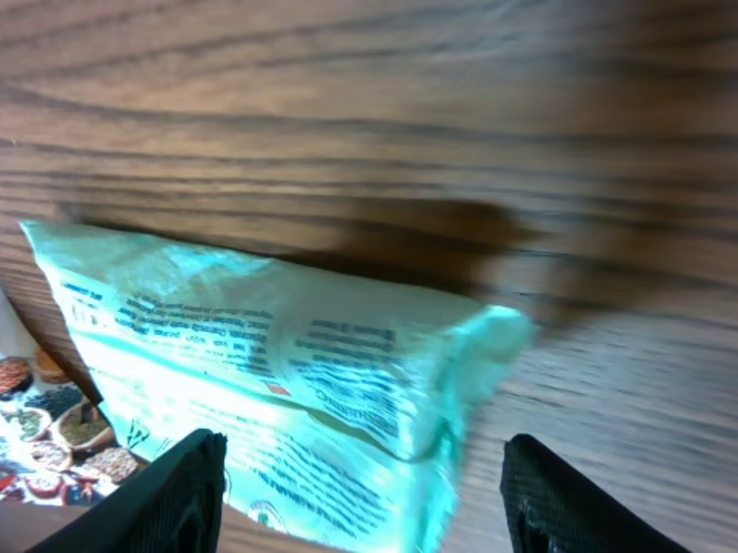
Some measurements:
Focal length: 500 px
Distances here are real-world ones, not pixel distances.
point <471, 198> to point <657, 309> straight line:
4.1 cm.
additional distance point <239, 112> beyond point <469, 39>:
2.3 cm.
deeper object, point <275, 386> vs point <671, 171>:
Point <275, 386>.
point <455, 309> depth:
9.7 cm.
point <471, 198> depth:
9.6 cm.
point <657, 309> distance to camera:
9.5 cm.
